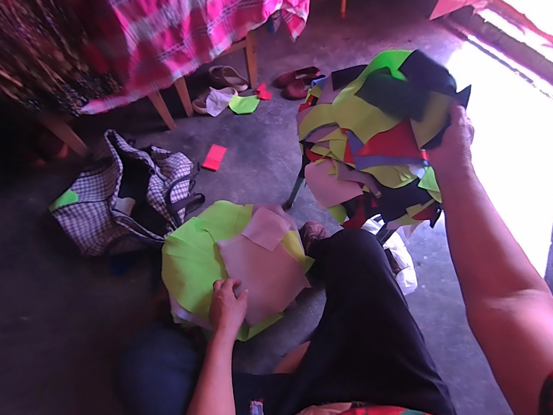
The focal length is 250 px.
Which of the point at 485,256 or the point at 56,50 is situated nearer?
the point at 485,256

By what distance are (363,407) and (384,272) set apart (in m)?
0.200

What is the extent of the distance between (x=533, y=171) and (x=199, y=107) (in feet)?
6.226

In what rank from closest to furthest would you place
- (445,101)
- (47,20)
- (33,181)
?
(445,101) → (47,20) → (33,181)

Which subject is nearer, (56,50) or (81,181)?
(56,50)

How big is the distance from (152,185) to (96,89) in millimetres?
323

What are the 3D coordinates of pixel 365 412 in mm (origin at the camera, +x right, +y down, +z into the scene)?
(117, 269, 321)

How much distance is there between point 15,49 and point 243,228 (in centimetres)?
68.6

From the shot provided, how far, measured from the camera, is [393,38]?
1379mm

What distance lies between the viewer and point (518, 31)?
4.299 ft

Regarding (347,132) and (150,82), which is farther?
(150,82)

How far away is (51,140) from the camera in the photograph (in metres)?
0.891

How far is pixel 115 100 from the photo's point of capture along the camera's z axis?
797mm

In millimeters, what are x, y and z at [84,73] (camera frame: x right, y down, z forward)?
(-545, -380, 696)

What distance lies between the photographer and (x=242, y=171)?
0.989 metres

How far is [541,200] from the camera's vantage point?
57.49 inches

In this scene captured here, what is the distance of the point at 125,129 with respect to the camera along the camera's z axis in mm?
998

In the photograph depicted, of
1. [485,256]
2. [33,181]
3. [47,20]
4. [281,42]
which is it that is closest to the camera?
[485,256]

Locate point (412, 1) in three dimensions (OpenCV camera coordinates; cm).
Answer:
(81.0, -122.7, 146.1)

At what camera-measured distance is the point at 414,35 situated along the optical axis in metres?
1.399

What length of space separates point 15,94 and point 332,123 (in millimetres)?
796

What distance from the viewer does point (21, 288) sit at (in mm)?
676

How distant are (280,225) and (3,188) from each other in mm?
921
